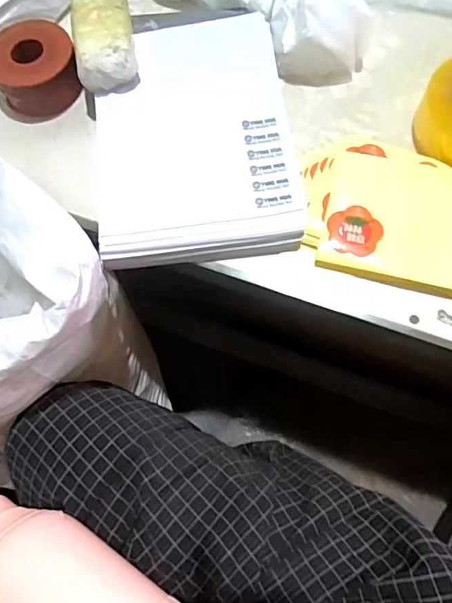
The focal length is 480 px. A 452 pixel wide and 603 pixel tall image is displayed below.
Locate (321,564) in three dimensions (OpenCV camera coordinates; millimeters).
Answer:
(82, 227, 416)

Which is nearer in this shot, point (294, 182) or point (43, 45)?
point (294, 182)

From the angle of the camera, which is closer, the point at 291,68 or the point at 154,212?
the point at 154,212

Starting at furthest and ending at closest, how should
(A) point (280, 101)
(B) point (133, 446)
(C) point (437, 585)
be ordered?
1. (A) point (280, 101)
2. (B) point (133, 446)
3. (C) point (437, 585)

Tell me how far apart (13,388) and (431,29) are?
64.0 centimetres

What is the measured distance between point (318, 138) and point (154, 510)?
42.1cm

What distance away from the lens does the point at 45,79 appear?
0.520 m

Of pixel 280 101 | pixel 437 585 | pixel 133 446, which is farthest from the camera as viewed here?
pixel 280 101

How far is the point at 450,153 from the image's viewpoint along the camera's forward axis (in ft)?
1.642

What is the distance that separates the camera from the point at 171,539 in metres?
0.426

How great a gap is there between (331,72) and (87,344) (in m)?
0.420

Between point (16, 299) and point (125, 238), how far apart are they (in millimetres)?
134

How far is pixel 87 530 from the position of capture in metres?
0.440

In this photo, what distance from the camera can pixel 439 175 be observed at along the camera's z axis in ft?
1.615

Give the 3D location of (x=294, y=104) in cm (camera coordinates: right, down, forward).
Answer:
(8.0, -23.1, 55.4)

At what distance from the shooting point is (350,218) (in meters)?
0.476

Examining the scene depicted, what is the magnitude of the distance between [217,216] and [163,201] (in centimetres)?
5.8

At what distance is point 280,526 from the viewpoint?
437 millimetres

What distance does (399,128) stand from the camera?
0.535 meters

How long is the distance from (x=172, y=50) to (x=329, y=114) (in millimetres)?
196

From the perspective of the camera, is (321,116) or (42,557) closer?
(42,557)

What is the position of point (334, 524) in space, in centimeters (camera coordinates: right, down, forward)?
(10.0, 20.5, 44.2)

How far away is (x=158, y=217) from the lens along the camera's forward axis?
475 millimetres
